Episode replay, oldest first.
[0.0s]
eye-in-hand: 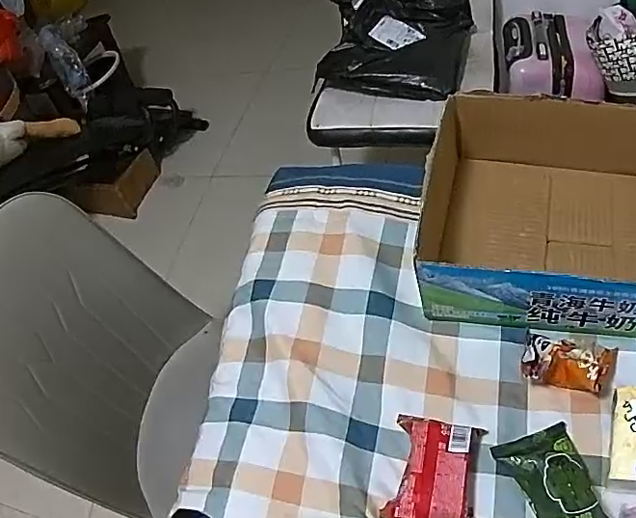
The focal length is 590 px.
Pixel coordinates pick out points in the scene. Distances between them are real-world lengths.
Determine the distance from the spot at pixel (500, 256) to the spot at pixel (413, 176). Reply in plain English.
The spot at pixel (413, 176) lies at a distance from the spot at pixel (500, 256) of about 17.3 centimetres.
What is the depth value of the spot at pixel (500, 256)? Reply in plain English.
The camera depth at the spot at pixel (500, 256) is 63.5 centimetres.
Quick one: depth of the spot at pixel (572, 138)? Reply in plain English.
The depth of the spot at pixel (572, 138) is 65.6 centimetres.
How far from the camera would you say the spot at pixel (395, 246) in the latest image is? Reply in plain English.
The distance from the camera to the spot at pixel (395, 246) in the latest image is 67.6 centimetres.
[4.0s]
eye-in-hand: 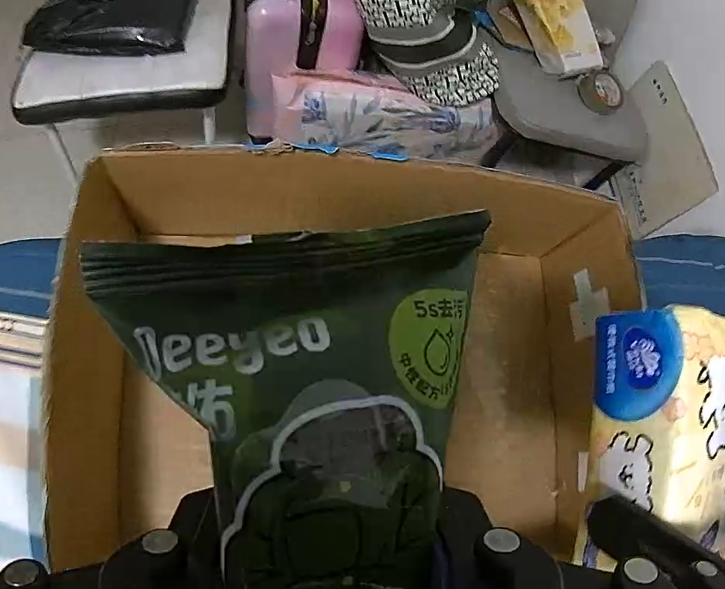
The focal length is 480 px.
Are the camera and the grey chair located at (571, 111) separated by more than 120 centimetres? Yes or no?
no
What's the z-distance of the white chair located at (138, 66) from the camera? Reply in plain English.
Measured from the camera, the white chair located at (138, 66) is 71.6 centimetres away.
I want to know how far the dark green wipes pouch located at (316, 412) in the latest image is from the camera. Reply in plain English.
The depth of the dark green wipes pouch located at (316, 412) in the latest image is 7.6 centimetres.
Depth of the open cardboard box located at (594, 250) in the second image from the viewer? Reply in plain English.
The open cardboard box located at (594, 250) in the second image is at a depth of 31.3 centimetres.
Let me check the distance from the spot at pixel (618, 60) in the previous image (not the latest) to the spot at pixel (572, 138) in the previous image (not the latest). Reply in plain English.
As the crow flies, the spot at pixel (618, 60) in the previous image (not the latest) to the spot at pixel (572, 138) in the previous image (not the latest) is 62.1 centimetres.
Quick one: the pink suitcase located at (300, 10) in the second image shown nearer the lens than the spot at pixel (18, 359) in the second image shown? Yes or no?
no
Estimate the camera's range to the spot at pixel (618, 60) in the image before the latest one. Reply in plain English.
Along the camera's viewing axis, the spot at pixel (618, 60) in the image before the latest one is 110.2 centimetres out.
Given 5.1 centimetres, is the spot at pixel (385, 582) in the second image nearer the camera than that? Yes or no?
no
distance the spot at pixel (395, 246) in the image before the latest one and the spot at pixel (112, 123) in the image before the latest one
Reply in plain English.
The real-world distance between the spot at pixel (395, 246) in the image before the latest one and the spot at pixel (112, 123) in the image before the latest one is approximately 152.3 centimetres.
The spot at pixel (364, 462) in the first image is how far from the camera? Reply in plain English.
The spot at pixel (364, 462) in the first image is at a depth of 52.5 centimetres.
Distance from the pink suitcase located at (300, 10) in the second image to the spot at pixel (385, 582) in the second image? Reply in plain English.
The distance of the spot at pixel (385, 582) in the second image from the pink suitcase located at (300, 10) in the second image is about 90.4 centimetres.
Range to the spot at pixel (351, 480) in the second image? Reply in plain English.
The spot at pixel (351, 480) in the second image is at a depth of 7.6 centimetres.
